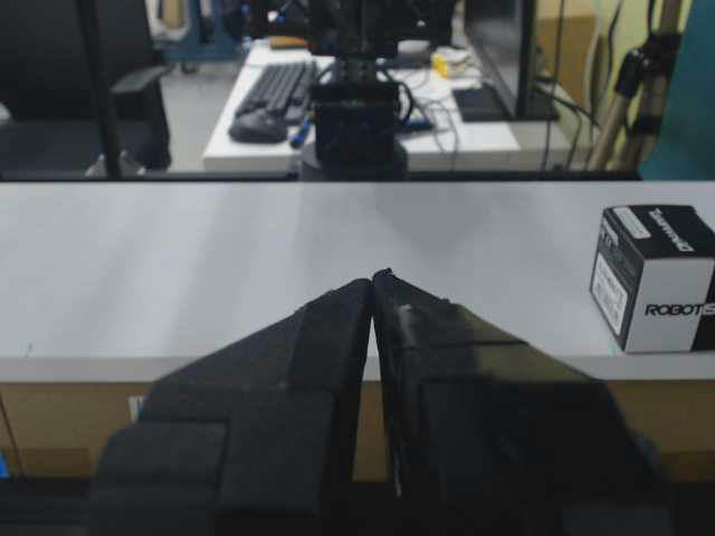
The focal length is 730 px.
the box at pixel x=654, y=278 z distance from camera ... 34.1 centimetres
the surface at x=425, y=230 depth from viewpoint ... 47.9 centimetres
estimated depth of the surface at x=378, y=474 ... 42.9 centimetres
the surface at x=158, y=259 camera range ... 45.1 centimetres
